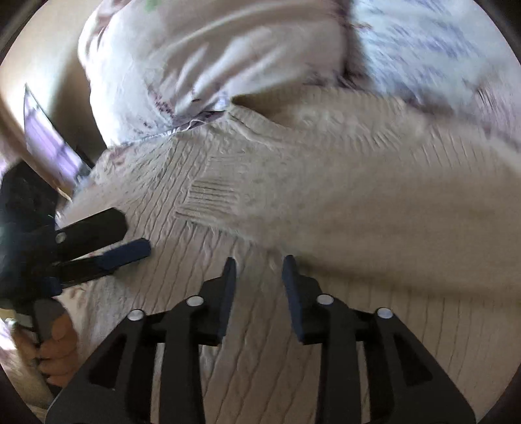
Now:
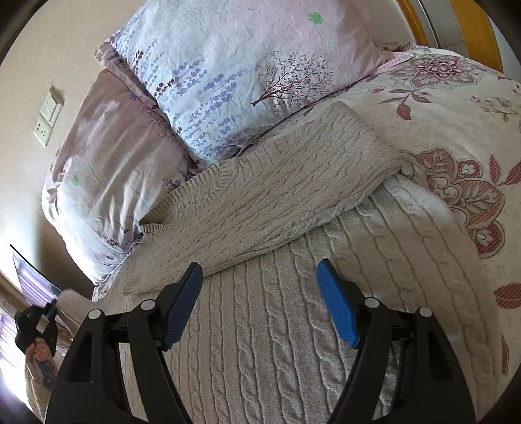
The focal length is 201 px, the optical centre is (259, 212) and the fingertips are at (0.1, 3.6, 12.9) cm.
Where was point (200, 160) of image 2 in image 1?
[365, 77]
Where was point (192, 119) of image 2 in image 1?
[394, 31]
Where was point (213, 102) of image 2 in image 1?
[433, 41]
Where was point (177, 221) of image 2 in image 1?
[297, 130]
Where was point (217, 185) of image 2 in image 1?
[389, 129]
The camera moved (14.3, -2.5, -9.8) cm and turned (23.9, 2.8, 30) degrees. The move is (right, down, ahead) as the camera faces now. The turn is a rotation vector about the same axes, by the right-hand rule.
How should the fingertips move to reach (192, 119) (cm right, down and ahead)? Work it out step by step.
Same point in image 1: (394, 31)
Lens distortion: too large to triangulate
Depth by eye ≈ 28.4 cm
Right of the camera ≈ -10.8 cm
Down from the camera ≈ -14.8 cm
Offset = (right, down, depth) - fingertips = (-10.8, -14.8, 28.4) - (0.1, 3.6, 12.9) = (-10.9, -18.4, 15.5) cm
Between the fingers? no
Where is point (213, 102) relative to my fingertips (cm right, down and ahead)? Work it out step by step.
Same point in image 1: (433, 41)
Lens distortion: too large to triangulate
Depth by eye ≈ 26.6 cm
Right of the camera ≈ -7.0 cm
Down from the camera ≈ -16.6 cm
Offset = (right, down, depth) - fingertips = (-7.0, -16.6, 26.6) - (0.1, 3.6, 12.9) = (-7.1, -20.2, 13.7) cm
Between the fingers? no
